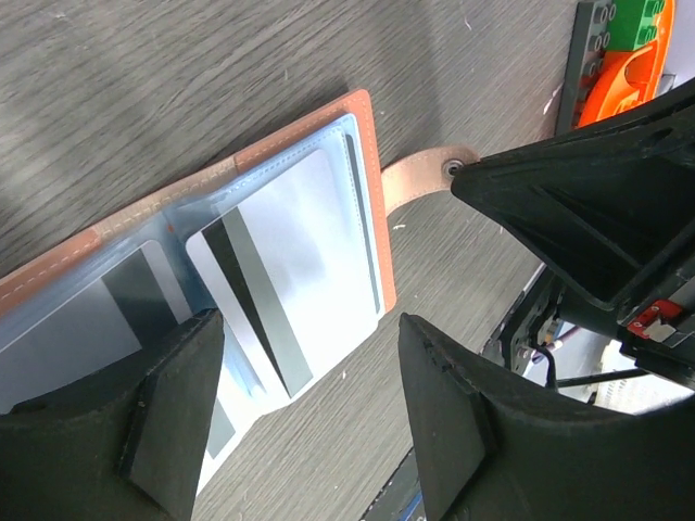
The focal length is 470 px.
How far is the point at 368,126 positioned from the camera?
0.174m

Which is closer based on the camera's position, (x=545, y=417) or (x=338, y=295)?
(x=545, y=417)

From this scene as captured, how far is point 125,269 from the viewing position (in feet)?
0.393

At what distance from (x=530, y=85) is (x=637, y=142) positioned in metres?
0.147

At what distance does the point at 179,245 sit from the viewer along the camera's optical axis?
0.131m

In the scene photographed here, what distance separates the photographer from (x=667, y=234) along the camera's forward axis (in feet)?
0.555

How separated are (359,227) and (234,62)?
7.6cm

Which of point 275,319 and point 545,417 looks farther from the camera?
point 275,319

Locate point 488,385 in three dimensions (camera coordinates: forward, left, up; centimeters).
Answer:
(8.6, -2.5, -2.3)

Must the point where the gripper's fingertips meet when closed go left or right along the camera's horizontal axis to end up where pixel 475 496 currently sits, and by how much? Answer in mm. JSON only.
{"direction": "right", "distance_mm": 35}

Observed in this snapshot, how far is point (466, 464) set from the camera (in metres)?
0.083

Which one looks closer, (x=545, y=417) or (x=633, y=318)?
(x=545, y=417)

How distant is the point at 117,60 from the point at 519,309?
368 millimetres

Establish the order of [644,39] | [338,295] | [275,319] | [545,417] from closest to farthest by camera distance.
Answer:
[545,417] < [275,319] < [338,295] < [644,39]

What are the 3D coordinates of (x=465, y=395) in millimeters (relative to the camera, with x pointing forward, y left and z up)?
(83, -20, -24)

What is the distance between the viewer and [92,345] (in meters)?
0.117

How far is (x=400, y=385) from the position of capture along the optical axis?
0.925 ft

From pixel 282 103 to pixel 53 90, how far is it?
2.67 inches

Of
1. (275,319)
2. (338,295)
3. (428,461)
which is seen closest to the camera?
(428,461)

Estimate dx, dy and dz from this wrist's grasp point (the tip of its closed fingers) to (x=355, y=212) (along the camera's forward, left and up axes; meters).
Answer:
(0.028, -0.016, 0.037)

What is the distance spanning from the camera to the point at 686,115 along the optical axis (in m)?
0.148

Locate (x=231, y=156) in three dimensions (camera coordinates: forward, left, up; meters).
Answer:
(0.140, 0.035, 0.031)

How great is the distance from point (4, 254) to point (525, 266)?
1.177 ft

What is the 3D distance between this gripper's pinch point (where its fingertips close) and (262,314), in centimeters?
1.7

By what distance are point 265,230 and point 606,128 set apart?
0.417ft

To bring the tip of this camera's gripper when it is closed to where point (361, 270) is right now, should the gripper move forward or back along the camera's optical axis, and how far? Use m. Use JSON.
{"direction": "forward", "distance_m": 0.041}

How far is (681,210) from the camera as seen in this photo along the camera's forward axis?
0.163 metres
